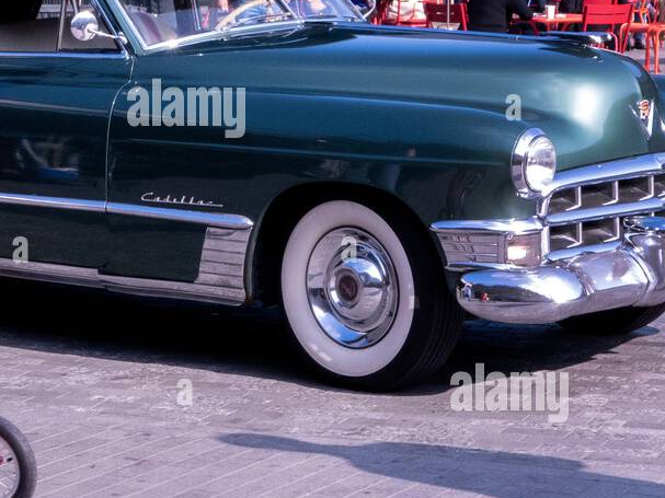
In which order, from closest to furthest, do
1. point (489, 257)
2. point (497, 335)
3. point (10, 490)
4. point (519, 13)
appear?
point (10, 490) → point (489, 257) → point (497, 335) → point (519, 13)

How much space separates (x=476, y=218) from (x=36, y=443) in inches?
66.4

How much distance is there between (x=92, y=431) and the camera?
260 inches

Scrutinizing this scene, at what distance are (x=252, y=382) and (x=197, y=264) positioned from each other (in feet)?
1.59

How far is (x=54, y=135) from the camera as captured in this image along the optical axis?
7707 millimetres

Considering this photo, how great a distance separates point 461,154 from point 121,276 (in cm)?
153

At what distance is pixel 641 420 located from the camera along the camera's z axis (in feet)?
22.4

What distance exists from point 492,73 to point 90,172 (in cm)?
160

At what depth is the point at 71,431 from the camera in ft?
21.7

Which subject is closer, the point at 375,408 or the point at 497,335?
the point at 375,408

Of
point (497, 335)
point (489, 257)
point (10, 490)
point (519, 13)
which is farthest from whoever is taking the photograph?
point (519, 13)

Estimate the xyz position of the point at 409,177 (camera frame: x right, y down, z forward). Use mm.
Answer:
(266, -248, 6960)

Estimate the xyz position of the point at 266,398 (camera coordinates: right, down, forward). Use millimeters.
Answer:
(-236, 536, 7162)

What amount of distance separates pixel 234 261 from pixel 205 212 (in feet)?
0.71

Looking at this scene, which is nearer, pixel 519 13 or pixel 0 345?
pixel 0 345

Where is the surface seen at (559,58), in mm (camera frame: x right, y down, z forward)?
(842, -710, 7475)

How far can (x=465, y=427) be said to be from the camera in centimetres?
672

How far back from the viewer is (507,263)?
22.6 ft

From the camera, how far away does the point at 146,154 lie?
7.51 metres

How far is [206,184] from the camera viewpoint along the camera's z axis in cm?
740

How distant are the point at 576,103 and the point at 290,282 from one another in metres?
1.22

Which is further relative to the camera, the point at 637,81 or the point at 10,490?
the point at 637,81

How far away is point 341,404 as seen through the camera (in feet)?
23.2
